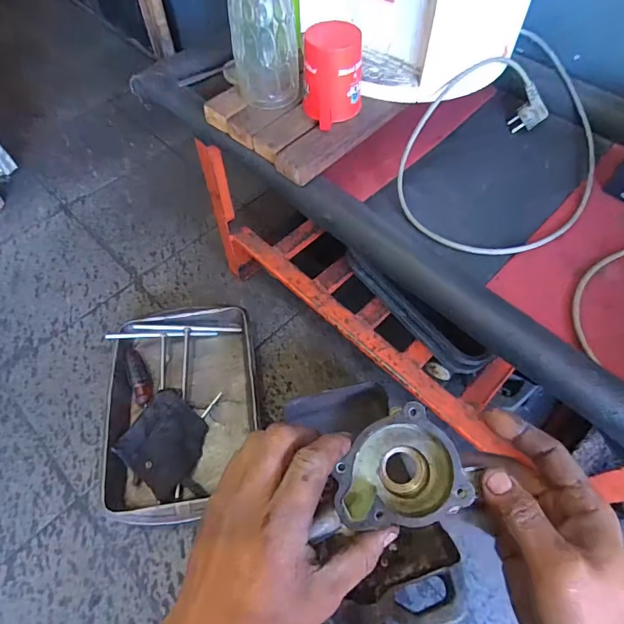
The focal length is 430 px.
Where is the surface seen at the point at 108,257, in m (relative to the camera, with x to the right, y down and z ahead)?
(-0.441, -0.119, 0.927)

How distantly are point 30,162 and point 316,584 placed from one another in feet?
3.975

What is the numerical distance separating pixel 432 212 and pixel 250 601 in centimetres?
46.7

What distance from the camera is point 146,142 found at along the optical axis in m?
1.124

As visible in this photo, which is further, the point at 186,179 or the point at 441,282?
the point at 186,179

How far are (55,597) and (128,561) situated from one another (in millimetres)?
106

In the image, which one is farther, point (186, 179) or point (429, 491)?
point (186, 179)

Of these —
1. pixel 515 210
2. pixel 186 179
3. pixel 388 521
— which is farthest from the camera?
pixel 186 179

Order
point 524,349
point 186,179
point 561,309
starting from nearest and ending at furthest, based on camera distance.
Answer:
point 524,349 → point 561,309 → point 186,179

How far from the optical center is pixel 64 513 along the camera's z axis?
67.1 cm

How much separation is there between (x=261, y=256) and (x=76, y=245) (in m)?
0.492

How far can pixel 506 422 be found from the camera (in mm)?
295

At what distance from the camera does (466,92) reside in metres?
0.575

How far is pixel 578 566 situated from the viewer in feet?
0.752

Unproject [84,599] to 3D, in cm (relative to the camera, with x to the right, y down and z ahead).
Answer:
(-32.5, 41.2, 61.1)

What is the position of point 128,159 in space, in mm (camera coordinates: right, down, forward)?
(-472, -391, 1097)

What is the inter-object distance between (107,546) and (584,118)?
2.996 ft

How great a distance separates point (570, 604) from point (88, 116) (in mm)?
1395

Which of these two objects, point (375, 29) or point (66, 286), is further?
point (66, 286)

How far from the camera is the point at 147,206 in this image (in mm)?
1002

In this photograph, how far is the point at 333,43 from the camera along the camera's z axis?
47.4cm

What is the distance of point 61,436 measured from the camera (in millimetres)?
734

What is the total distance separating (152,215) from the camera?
98.6cm
